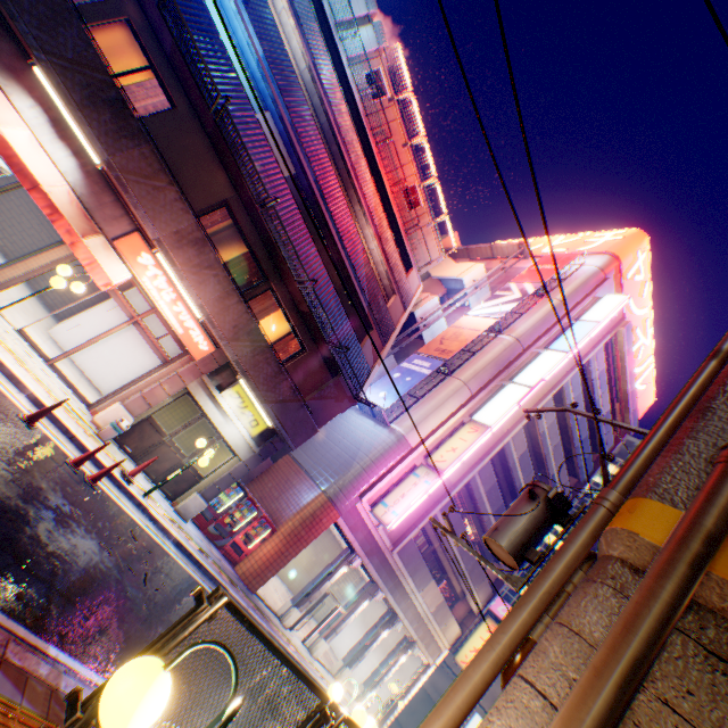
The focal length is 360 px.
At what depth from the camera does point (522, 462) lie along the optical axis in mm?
22938

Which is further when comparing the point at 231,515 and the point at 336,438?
the point at 336,438

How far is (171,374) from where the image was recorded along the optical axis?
11.7 m

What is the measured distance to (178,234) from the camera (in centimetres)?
1005

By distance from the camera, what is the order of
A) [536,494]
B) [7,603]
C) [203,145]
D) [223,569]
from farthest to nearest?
[223,569] > [203,145] > [536,494] > [7,603]

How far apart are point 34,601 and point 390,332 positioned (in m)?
15.0

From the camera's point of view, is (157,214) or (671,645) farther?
(157,214)

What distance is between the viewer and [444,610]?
70.6 feet

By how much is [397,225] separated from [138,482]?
1773 cm

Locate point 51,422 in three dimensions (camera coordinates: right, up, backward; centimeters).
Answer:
(-748, -140, -872)

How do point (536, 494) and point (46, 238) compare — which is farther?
point (46, 238)

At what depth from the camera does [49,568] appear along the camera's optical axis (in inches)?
217

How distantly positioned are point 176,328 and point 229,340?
1.71 m

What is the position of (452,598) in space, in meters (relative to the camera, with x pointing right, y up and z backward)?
(5.97, -15.90, -24.64)

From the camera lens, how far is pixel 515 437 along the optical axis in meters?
22.0

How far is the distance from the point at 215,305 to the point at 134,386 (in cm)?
378

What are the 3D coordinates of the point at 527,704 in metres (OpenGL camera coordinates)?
(0.94, -1.96, -2.10)

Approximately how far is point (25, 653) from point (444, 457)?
15.5 meters

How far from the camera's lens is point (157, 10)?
9148mm

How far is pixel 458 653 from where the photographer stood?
72.4ft

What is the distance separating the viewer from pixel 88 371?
13133 mm

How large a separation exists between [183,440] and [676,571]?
16.0m

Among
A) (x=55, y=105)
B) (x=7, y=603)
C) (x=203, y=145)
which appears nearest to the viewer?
(x=7, y=603)
